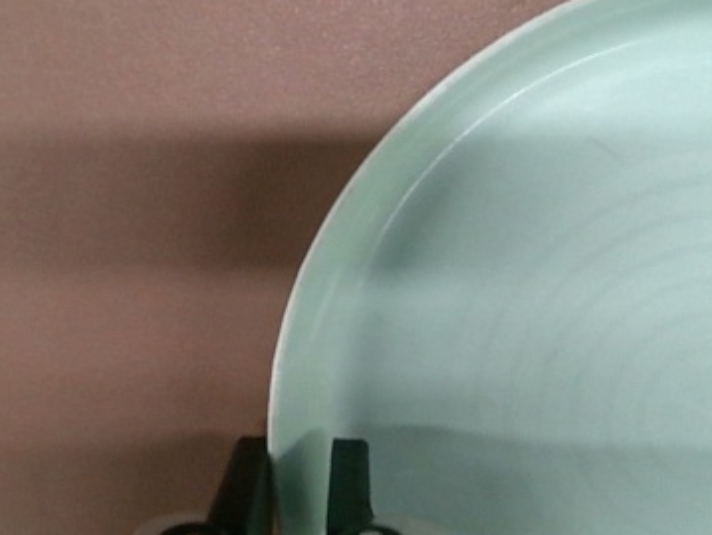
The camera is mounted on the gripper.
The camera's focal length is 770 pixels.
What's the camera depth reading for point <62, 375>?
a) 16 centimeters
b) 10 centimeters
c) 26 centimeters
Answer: a
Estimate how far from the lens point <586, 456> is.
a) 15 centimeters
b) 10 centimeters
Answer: a
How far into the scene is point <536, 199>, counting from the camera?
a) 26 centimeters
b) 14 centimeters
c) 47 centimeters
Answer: b
